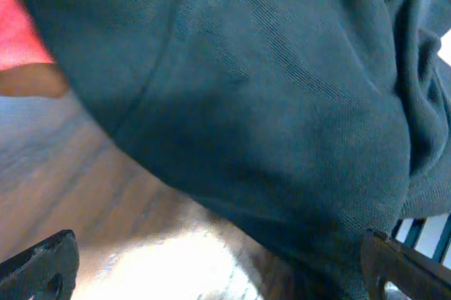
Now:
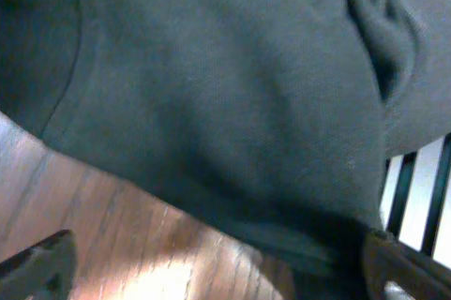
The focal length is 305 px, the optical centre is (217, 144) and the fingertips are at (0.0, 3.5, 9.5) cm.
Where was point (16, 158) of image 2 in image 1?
[71, 146]
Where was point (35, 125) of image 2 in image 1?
[108, 117]
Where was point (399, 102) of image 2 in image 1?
[426, 177]
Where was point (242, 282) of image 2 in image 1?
out of view
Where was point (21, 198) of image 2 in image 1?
[67, 185]
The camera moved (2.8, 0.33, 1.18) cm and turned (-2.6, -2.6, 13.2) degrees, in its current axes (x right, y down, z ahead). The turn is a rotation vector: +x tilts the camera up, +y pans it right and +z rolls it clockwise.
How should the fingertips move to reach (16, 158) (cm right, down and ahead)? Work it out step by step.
In image 1: (71, 146)
Lens distortion: small
With the camera's turn undone = (71, 146) rotated by (2.6, 2.6, -13.2) degrees = (90, 163)
Parallax in x = 90 - 16 = 74 px
Pixels from centre = 90 - 217 = -127 px
Depth = (focal length * move right - pixels from centre * move ahead) / parallax = (305 * 2.8 - (-127) * 1.18) / 74 = (854 - (-149.86)) / 74 = 1003.86 / 74 = 13.6 cm
Right of the camera = (x - centre x) * depth / focal length = (16 - 217) * 13.6 / 305 = -9.0 cm
Down from the camera = (y - centre y) * depth / focal length = (158 - 144) * 13.6 / 305 = 0.6 cm
From the fingertips = (right, down, depth) - fingertips = (-9.0, 0.6, 13.6) - (0.0, 3.5, 9.5) = (-9.0, -2.9, 4.1) cm
Between the fingers? no
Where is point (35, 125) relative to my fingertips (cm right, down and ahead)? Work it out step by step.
In image 1: (108, 117)
Lens distortion: small
With the camera's turn undone = (108, 117) rotated by (2.6, 2.6, -13.2) degrees = (118, 127)
Parallax in x = 118 - 35 = 83 px
Pixels from centre = 118 - 217 = -99 px
Depth = (focal length * move right - pixels from centre * move ahead) / parallax = (305 * 2.8 - (-99) * 1.18) / 83 = (854 - (-116.82)) / 83 = 970.82 / 83 = 11.7 cm
Right of the camera = (x - centre x) * depth / focal length = (35 - 217) * 11.7 / 305 = -7.0 cm
Down from the camera = (y - centre y) * depth / focal length = (125 - 144) * 11.7 / 305 = -0.7 cm
From the fingertips = (right, down, depth) - fingertips = (-7.0, -0.7, 11.7) - (0.0, 3.5, 9.5) = (-7.0, -4.2, 2.2) cm
Between the fingers? no
